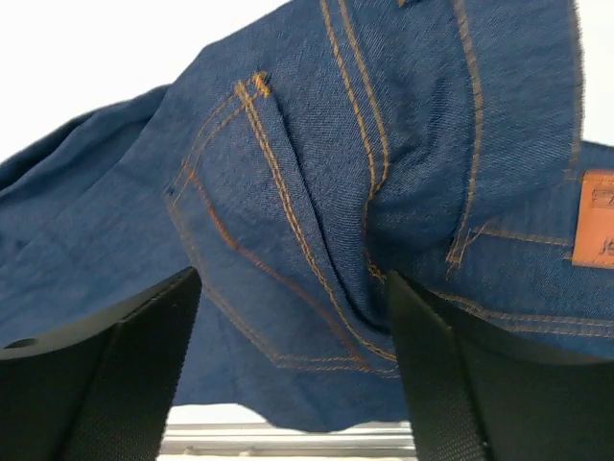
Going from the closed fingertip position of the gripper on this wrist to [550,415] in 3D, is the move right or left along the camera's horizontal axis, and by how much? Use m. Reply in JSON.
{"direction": "right", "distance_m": 0.042}

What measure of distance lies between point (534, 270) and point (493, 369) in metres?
0.190

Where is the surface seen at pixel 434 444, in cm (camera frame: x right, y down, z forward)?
(3.3, 5.3, 9.5)

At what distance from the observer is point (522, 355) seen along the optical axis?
68 millimetres

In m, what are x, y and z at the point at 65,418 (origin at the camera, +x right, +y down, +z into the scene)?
(-0.045, 0.034, 0.069)

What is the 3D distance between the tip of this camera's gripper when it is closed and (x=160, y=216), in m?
0.143

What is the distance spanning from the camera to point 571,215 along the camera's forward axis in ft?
0.702

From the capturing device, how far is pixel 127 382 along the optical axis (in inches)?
3.62

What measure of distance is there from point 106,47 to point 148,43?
30 millimetres

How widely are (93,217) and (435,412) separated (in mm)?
255

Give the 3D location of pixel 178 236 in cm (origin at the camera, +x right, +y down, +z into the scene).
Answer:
(-8.7, 0.0, 25.6)

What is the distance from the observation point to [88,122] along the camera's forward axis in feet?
0.754

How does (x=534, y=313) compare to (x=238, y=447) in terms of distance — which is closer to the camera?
(x=534, y=313)

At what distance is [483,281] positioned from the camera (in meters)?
0.228

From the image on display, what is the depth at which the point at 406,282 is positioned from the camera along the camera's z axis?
0.127 m

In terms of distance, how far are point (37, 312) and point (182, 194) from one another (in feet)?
0.591

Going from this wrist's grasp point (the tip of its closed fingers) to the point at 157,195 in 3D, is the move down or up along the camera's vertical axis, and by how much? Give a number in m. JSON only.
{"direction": "up", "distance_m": 0.044}

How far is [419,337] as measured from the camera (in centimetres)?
10.8

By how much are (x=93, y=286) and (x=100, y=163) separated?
0.098 meters

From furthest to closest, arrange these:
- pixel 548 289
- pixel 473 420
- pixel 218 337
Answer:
pixel 218 337
pixel 548 289
pixel 473 420

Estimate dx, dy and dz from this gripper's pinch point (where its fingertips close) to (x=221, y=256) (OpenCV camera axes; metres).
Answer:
(-0.050, -0.003, 0.095)

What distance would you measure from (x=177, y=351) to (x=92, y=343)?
0.052 m

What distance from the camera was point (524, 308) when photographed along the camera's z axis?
0.230m

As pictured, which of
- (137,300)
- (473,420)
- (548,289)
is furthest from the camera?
(548,289)

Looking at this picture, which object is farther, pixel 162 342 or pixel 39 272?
pixel 39 272

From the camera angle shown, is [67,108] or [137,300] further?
[67,108]

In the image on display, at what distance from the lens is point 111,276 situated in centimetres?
28.0
